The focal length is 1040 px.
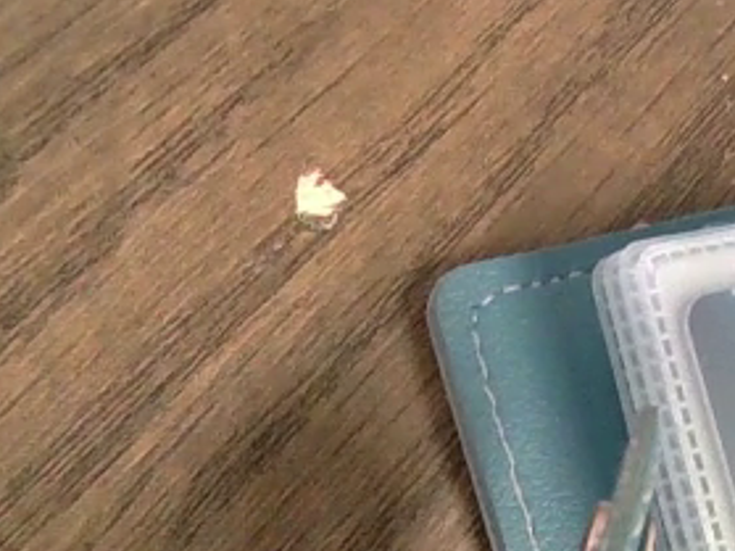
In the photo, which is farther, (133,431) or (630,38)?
(630,38)

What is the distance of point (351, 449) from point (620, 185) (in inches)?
1.64

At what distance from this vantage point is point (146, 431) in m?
0.10

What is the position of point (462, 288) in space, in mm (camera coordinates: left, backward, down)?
(-9, -102, 1)

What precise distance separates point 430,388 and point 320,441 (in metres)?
0.01

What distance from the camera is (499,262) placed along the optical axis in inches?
4.07

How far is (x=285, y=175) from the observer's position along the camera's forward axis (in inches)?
4.20

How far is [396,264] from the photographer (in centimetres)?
10.6

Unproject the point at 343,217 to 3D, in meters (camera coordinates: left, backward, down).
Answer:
(0.002, -0.107, -0.006)

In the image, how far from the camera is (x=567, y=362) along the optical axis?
0.10m

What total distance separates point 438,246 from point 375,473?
24 millimetres

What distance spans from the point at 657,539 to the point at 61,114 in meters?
0.07

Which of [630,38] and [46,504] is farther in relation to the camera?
[630,38]

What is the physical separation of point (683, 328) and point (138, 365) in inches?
1.97

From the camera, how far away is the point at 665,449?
0.09 m

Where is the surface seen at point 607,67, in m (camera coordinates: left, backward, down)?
(-0.027, -0.117, -0.023)

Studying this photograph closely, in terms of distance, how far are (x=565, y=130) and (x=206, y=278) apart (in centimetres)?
4.2

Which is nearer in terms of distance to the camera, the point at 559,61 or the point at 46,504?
the point at 46,504

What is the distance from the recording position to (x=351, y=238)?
10.6 centimetres

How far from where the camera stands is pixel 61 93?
10.5 centimetres

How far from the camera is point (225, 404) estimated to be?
10.0 cm
